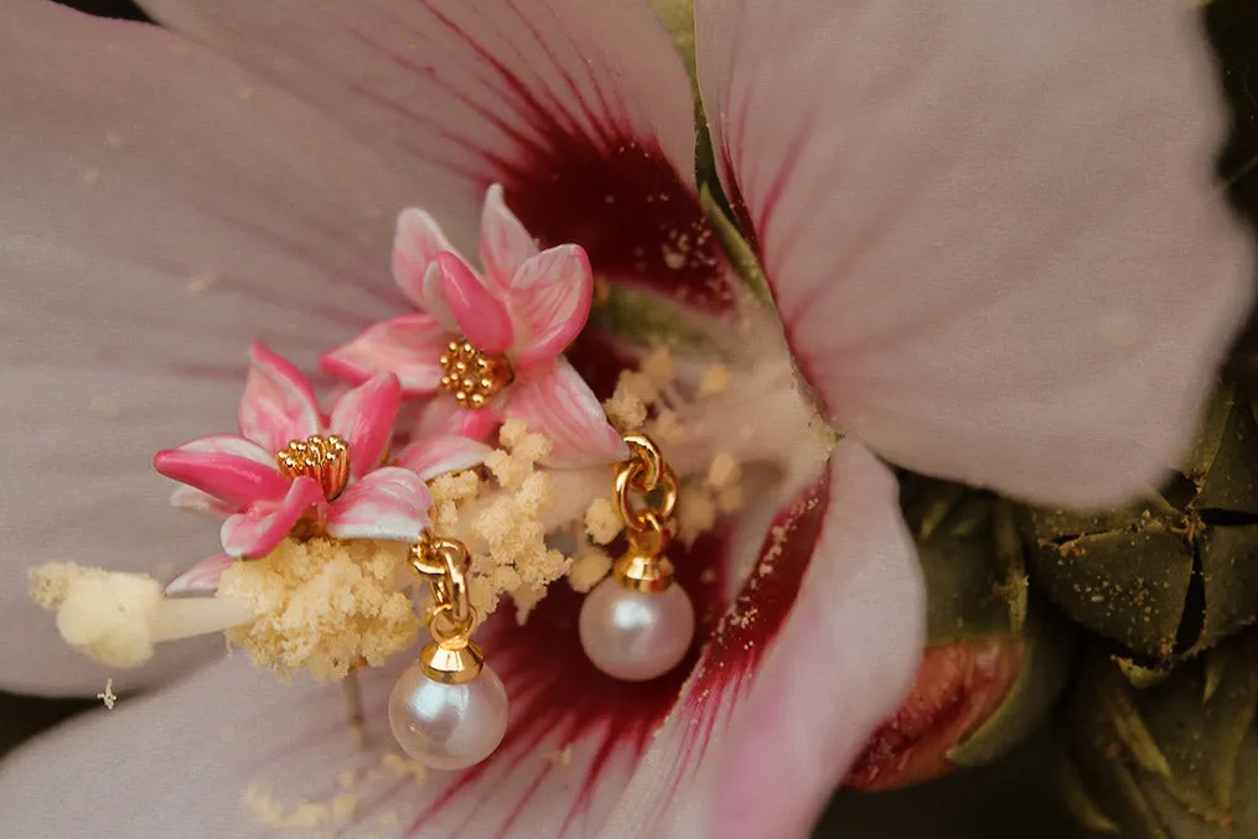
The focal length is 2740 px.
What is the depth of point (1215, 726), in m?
0.151
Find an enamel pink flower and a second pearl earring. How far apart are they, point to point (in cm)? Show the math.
Enamel pink flower: pixel (307, 466), depth ≈ 14.6 cm
Second pearl earring: pixel (640, 578), depth ≈ 15.4 cm
Difference in the image plane ≈ 1.9 cm
Depth difference = 15.4 - 14.6 = 0.8 cm
Straight-line distance = √(difference in the image plane² + depth difference²) = √(1.9² + 0.8²) = 2.1 cm
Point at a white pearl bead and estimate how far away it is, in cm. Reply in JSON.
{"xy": [448, 718], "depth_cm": 14.8}
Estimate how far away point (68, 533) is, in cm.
16.1
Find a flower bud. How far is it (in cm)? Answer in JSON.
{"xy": [967, 645], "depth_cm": 14.7}
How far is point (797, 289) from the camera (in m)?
0.136
